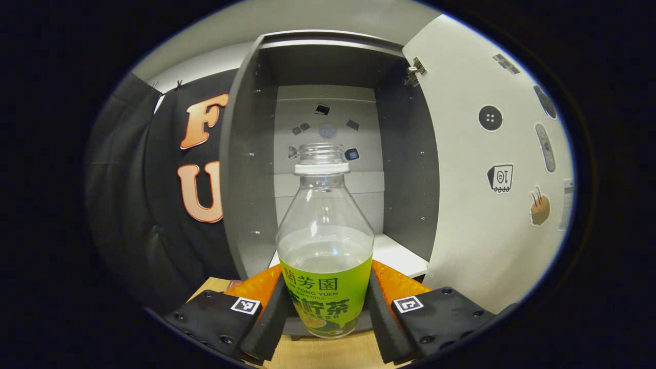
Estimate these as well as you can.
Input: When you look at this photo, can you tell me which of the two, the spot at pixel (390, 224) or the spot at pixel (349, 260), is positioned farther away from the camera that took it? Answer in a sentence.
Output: Of the spot at pixel (390, 224) and the spot at pixel (349, 260), the one farther from the camera is the spot at pixel (390, 224).
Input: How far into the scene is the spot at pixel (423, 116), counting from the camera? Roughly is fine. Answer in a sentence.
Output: The camera is separated from the spot at pixel (423, 116) by 28 cm.
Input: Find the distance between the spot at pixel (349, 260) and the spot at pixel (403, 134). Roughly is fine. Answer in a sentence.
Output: Measured point to point, the spot at pixel (349, 260) and the spot at pixel (403, 134) are 41 cm apart.
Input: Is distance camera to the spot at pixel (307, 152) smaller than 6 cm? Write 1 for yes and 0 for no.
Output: 0
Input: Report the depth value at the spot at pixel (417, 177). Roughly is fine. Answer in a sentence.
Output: Looking through the camera, the spot at pixel (417, 177) is about 34 cm away.
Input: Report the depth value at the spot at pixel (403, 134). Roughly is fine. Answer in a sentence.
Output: The depth of the spot at pixel (403, 134) is 38 cm.
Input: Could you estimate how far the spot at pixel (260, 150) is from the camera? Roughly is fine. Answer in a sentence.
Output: From where the picture was taken, the spot at pixel (260, 150) is about 34 cm away.
